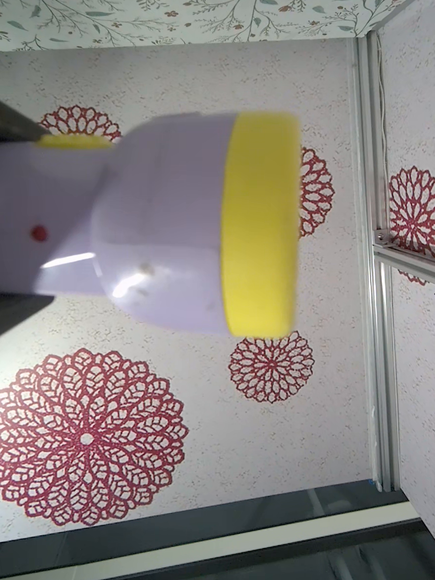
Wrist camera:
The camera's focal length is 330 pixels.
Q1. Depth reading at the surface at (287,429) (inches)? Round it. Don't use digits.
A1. Thirty-one inches

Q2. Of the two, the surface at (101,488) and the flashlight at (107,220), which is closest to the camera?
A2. The flashlight at (107,220)

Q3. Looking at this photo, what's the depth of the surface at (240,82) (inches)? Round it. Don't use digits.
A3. Twenty-two inches

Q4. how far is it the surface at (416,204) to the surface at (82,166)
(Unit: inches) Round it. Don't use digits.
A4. Twenty-four inches

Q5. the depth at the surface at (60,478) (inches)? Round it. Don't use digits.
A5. Thirty-one inches

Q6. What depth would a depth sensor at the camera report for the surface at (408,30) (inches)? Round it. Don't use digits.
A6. Eighteen inches

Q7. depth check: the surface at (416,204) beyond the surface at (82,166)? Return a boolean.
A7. True

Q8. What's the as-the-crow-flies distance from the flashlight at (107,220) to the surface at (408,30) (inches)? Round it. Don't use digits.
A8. Twenty-five inches

